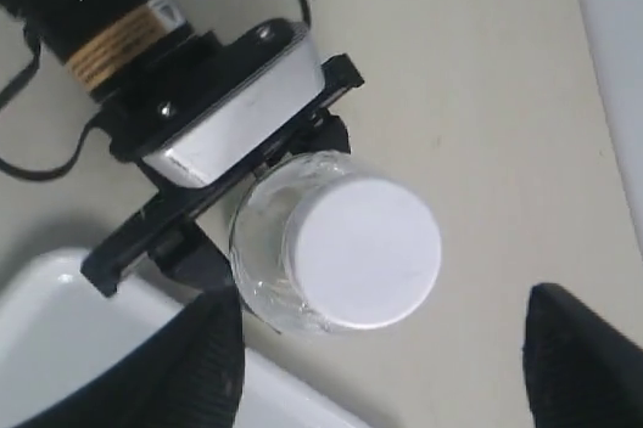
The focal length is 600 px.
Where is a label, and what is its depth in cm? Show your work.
Pixel: (150, 22)
Edge pixels: (75, 76), (175, 4)
Size in the image = sqrt((175 - 75)^2 + (76 - 4)^2) = 123 px
Actual size: about 5.4 cm
Depth = focal length * actual size / size in the image = 600 * 5.4 / 123 = 26.3 cm
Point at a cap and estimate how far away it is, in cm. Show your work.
Pixel: (361, 240)
Edge pixels: (300, 290), (432, 213)
Size in the image = sqrt((432 - 300)^2 + (290 - 213)^2) = 153 px
Actual size: about 4.0 cm
Depth = focal length * actual size / size in the image = 600 * 4.0 / 153 = 15.7 cm
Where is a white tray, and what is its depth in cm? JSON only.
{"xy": [60, 334], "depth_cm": 32.4}
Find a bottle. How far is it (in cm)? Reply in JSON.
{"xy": [336, 247], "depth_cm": 15.3}
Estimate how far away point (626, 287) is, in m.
0.458
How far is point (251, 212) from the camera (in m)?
0.207
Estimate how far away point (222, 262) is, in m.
0.284
